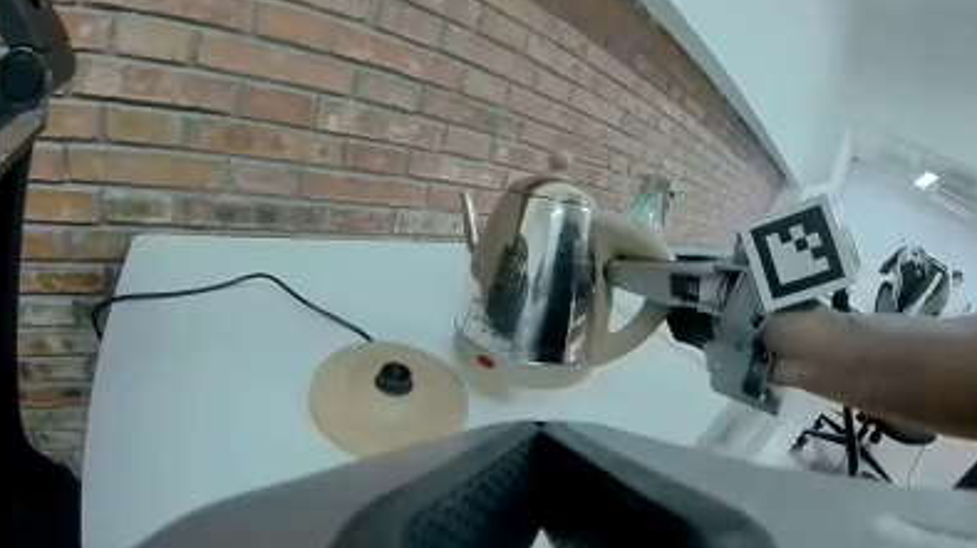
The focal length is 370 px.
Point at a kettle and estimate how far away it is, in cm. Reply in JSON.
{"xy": [536, 306], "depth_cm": 33.7}
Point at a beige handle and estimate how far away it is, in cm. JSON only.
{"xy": [618, 239], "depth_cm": 34.1}
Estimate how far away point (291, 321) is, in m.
0.395
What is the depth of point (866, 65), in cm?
246.4
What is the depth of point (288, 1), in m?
0.432
